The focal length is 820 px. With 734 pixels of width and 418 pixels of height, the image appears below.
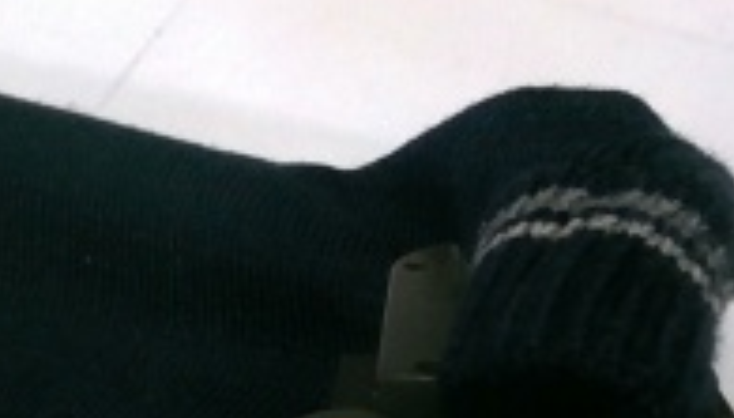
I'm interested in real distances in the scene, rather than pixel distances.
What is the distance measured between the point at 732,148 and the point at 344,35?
9.5cm

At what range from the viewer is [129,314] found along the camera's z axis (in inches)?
5.87

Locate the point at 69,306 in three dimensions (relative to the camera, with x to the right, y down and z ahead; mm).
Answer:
(-53, 18, 150)

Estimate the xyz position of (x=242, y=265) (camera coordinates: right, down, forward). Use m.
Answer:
(-0.023, 0.011, 0.154)

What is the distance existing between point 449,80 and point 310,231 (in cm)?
5.8

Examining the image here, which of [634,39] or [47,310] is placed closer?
[47,310]

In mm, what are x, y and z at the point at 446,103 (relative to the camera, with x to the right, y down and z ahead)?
(19, -24, 191)

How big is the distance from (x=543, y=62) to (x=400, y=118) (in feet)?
0.131

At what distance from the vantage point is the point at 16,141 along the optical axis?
0.580 ft

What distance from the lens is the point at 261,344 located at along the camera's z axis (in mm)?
145

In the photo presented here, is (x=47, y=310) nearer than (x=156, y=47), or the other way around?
(x=47, y=310)

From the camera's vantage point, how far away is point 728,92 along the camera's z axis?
0.637ft

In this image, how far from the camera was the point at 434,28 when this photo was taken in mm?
206

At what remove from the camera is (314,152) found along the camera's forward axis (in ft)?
0.593

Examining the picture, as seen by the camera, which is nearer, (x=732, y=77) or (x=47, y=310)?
(x=47, y=310)

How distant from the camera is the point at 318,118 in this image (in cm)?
18.7

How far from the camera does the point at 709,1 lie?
0.708ft

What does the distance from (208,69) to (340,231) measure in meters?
0.059

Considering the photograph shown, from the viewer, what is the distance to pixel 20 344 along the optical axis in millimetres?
144

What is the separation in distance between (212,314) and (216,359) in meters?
0.010

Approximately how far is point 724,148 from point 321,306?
101 millimetres
